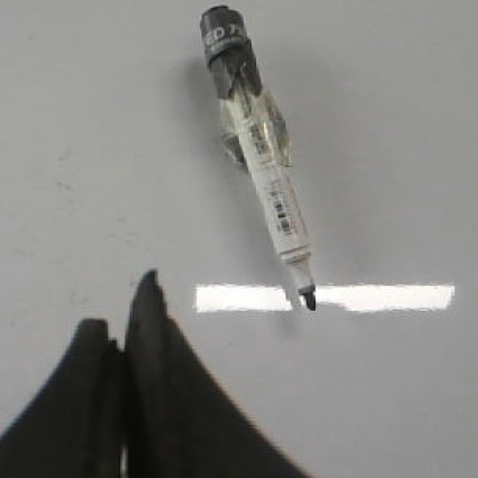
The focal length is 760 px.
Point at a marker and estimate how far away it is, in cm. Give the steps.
Position in the image: (252, 124)
Endpoints: (213, 9), (313, 309)
Apparent size = √((313 − 213)² + (309 − 9)²) = 316 px
Actual size ≈ 13.6 cm
Depth = focal length × actual size ÷ apparent size = 760 × 13.6 ÷ 316 = 32.7 cm
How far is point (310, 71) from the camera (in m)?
0.355
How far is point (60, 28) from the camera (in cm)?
36.4
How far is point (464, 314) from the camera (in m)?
0.330
